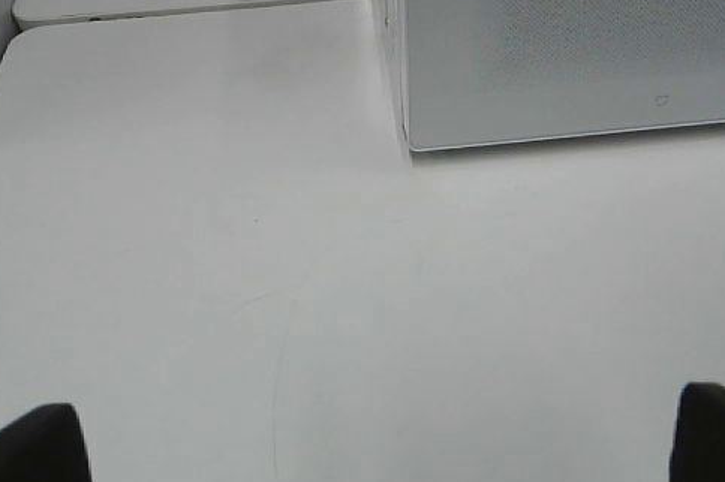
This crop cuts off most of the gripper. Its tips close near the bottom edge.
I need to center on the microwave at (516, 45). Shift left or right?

right

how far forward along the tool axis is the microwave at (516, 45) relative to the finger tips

38.8 centimetres

